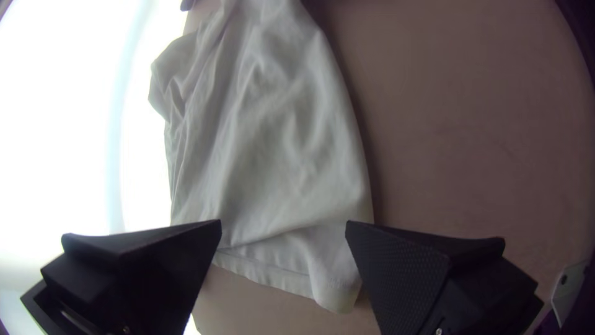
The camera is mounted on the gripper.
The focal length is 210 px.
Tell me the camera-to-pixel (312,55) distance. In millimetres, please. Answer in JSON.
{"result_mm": 185}

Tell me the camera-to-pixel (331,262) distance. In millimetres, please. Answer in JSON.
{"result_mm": 174}

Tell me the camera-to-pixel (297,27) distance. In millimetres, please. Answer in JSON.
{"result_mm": 195}

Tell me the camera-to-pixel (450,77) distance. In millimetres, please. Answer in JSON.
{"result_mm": 106}

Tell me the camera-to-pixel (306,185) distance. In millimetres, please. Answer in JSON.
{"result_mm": 197}

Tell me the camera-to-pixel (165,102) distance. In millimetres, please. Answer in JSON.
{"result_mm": 421}

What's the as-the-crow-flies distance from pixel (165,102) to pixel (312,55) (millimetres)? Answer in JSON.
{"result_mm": 384}

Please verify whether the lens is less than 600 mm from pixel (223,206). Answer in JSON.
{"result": true}

